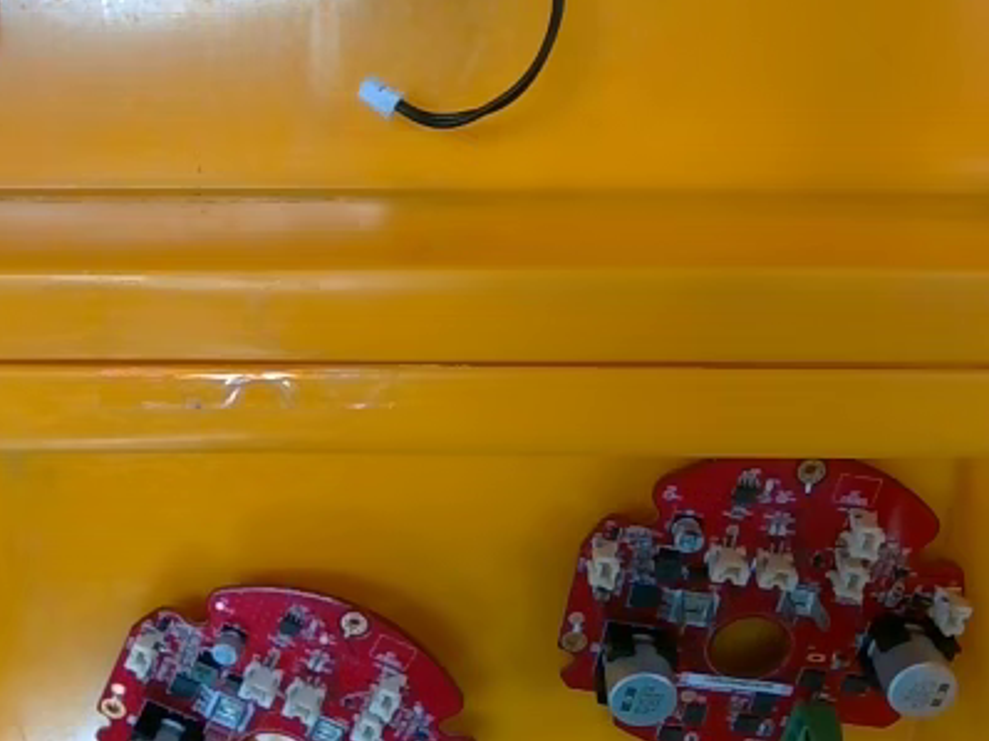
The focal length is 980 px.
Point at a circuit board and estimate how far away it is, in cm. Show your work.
Pixel: (749, 593)
Edge pixels: (566, 608), (967, 608)
Size in pixels = 967 - 566 = 401 px
True size ~ 9.1 cm
Distance from the camera = focal length * true size / size in pixels = 980 * 9.1 / 401 = 22.2 cm
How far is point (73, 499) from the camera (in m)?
0.23
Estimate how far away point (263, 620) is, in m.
0.23
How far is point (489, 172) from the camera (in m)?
0.21
